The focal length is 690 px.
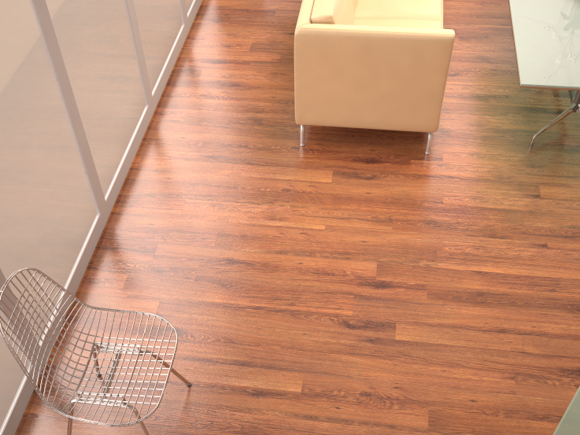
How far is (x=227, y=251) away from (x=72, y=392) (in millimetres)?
1126

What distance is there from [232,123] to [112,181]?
97cm

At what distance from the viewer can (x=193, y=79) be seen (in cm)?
503

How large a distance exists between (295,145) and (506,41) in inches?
76.6

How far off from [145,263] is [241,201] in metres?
0.70

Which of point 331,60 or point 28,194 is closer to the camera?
point 28,194

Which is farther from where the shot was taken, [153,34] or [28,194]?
[153,34]

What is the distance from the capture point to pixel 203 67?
16.9 ft

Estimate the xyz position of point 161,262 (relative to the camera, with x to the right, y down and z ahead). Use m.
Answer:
(-0.70, 0.24, 3.77)

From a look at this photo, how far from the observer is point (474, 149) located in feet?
14.4

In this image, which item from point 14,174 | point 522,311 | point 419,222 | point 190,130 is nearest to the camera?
point 14,174

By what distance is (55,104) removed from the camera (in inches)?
129

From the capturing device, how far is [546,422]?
303 cm

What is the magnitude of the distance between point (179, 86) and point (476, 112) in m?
2.03

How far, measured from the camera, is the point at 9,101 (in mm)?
2867

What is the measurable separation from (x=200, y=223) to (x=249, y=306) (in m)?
0.68

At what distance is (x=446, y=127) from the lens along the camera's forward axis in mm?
4570

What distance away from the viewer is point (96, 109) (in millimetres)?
3764

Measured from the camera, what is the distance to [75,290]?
3.58 metres

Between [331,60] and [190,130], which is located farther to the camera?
[190,130]

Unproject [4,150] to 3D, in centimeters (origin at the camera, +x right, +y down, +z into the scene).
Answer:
(-116, -27, 284)

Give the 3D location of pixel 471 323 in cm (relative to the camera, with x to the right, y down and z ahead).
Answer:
(90, 53, 343)

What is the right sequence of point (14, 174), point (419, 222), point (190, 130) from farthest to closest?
point (190, 130) → point (419, 222) → point (14, 174)
